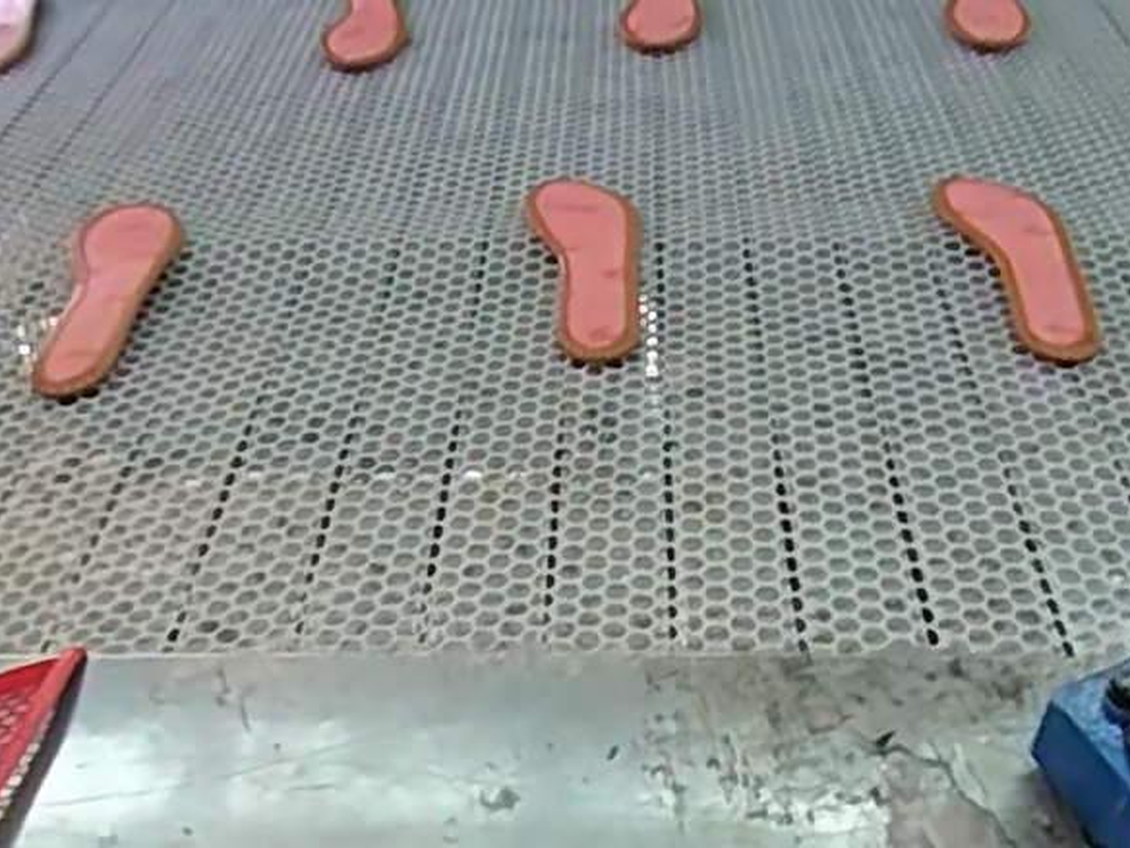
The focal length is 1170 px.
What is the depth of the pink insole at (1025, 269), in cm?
81.8
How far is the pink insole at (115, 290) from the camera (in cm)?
81.7
